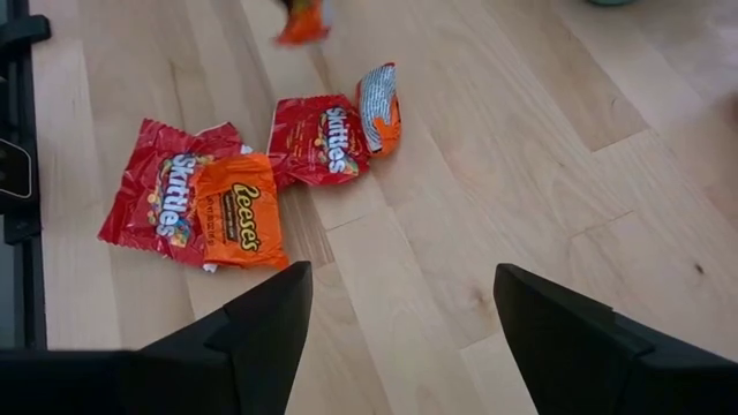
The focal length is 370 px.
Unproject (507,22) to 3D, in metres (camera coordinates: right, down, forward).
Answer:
(0.107, -0.148, 0.290)

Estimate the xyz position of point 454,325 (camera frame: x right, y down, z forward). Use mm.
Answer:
(48, 68, 217)

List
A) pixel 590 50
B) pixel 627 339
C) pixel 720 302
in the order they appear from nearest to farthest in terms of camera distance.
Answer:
pixel 627 339
pixel 720 302
pixel 590 50

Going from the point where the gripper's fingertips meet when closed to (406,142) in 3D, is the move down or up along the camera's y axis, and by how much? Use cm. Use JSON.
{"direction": "up", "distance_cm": 6.5}

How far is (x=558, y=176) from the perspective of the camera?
0.245 metres

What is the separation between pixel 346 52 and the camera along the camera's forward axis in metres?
0.289

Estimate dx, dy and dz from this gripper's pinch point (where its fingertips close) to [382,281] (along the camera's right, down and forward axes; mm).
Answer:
(-5, 26, 119)

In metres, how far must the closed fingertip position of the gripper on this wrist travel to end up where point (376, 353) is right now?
0.124

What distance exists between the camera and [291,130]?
0.850 feet

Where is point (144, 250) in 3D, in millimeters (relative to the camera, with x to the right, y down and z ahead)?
(-150, 27, 243)

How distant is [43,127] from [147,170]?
0.420 feet

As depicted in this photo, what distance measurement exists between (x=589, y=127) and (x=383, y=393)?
221 millimetres

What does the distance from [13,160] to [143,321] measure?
14.7 cm

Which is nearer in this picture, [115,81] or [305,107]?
[305,107]

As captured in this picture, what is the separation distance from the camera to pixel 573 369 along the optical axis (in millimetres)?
71

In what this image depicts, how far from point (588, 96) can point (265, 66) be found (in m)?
0.241

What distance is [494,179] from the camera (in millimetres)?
247

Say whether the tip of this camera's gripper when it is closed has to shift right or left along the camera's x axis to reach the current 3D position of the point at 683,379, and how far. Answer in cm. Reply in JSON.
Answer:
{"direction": "right", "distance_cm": 3.1}

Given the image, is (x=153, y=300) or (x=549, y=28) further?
(x=549, y=28)

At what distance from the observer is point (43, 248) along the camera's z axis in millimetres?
247

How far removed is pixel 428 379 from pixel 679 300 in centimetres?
15.4

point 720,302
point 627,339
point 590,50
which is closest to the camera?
point 627,339

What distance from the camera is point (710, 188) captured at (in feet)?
0.774

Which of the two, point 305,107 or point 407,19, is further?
point 407,19

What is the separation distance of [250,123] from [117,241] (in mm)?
116

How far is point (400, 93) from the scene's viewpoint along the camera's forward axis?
0.273 metres

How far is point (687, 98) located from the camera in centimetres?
25.9
